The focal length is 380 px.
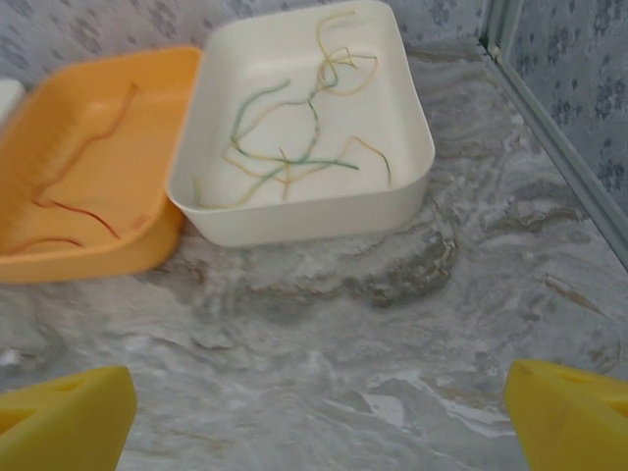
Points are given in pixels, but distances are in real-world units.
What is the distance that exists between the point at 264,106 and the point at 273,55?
99mm

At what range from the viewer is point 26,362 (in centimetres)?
36.6

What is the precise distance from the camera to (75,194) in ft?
1.60

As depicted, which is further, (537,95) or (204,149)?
(537,95)

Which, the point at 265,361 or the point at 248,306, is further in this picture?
the point at 248,306

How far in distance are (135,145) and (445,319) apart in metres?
0.46

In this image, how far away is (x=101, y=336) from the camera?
371mm

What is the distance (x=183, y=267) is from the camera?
0.40m

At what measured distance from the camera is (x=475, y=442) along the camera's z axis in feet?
0.90

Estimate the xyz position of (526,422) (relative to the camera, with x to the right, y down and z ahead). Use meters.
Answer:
(0.048, 0.043, 0.086)

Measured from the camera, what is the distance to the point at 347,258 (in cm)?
38.0

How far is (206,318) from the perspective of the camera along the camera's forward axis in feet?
1.20

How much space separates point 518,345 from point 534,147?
238 millimetres

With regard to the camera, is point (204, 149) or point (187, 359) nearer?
point (187, 359)

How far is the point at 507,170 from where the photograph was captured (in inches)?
16.30

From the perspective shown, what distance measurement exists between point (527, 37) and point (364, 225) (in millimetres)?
412

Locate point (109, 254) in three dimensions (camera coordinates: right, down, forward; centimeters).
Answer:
(-18.8, 1.7, 34.7)

